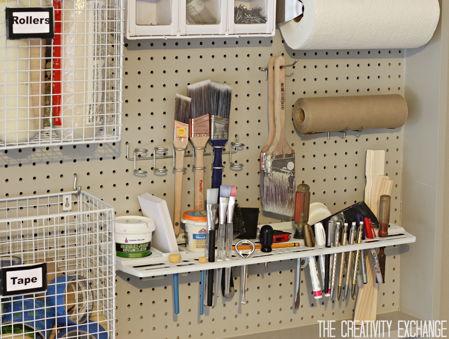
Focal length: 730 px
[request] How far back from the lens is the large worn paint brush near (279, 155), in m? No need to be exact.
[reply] 1.40 m.
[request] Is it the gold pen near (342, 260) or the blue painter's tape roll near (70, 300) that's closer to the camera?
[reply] The blue painter's tape roll.
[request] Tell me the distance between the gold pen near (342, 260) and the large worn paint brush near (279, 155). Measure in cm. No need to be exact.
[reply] 25 cm.
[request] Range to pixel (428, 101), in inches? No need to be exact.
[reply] 58 in.
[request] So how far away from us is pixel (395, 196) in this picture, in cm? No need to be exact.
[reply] 156 cm.
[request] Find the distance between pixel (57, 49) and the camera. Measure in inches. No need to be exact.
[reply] 45 in.
